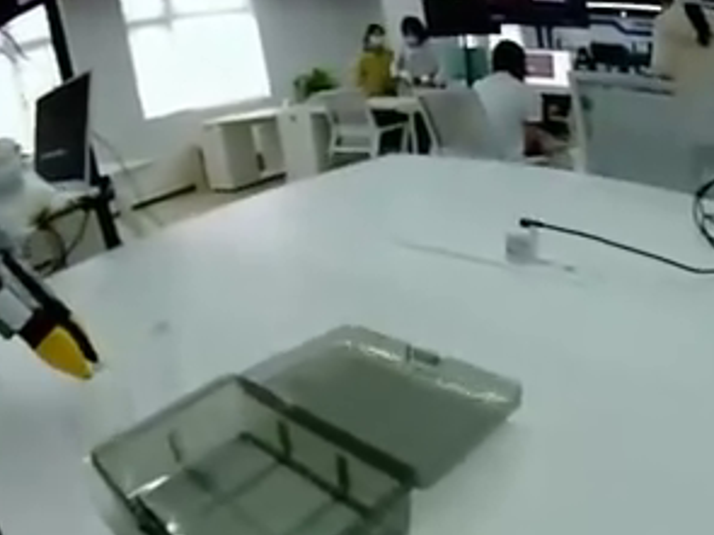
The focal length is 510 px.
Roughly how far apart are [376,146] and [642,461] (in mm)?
3519

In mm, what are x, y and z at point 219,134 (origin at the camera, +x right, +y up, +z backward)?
(-1305, 1349, -4822)

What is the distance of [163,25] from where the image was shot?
4863 mm

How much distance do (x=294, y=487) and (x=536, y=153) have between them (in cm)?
226.4

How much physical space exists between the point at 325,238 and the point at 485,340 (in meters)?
0.376

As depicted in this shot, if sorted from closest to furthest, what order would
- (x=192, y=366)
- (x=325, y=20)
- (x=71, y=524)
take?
1. (x=71, y=524)
2. (x=192, y=366)
3. (x=325, y=20)

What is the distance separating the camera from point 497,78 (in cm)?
213.9

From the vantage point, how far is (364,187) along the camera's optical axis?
107.4 centimetres

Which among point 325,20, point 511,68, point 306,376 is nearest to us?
point 306,376

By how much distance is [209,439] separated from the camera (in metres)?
0.333

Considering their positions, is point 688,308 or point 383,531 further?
point 688,308

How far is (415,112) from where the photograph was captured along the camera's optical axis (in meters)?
3.621

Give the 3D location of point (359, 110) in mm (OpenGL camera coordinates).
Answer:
(45, 1163, -3662)

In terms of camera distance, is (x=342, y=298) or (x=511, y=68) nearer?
(x=342, y=298)

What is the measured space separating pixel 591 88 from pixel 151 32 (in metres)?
4.758

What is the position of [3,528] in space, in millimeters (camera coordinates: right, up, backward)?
(-243, -174, -258)

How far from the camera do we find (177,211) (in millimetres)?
4543

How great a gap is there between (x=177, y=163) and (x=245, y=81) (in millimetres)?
1306

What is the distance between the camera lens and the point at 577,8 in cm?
236.3

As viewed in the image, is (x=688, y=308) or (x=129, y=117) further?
(x=129, y=117)

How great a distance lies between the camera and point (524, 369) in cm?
40.1

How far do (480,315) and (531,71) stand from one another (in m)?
2.600

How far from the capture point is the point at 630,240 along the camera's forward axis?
26.46 inches
